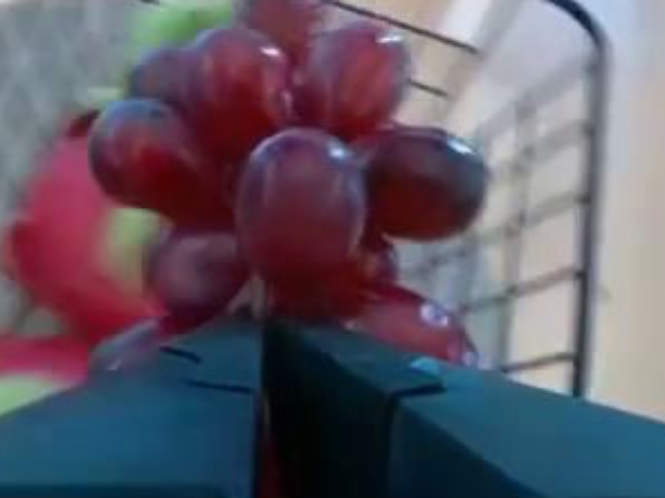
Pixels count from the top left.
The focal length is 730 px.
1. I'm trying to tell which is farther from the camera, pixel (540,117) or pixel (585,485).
That's pixel (540,117).
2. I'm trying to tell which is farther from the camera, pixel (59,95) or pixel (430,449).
That's pixel (59,95).
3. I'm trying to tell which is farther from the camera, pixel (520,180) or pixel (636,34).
That's pixel (636,34).
